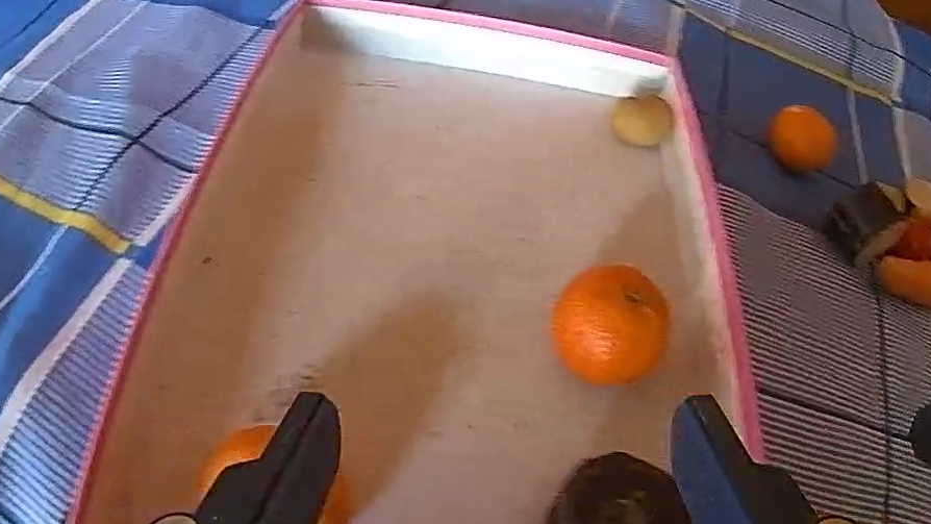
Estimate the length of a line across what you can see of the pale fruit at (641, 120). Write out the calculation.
True size ≈ 3.0 cm
Edges: (610, 120), (674, 120)
Size in the image = 674 - 610 = 64 px
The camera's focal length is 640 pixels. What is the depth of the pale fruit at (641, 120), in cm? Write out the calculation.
Depth = focal length · true size / size in the image = 640 · 3.0 / 64 = 30.0 cm
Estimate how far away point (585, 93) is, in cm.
31.0
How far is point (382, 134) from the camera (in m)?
0.27
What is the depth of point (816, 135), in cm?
30.2
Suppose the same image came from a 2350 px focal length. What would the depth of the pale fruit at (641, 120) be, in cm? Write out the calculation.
Depth = focal length · true size / size in the image = 2350 · 3.0 / 64 = 110.2 cm
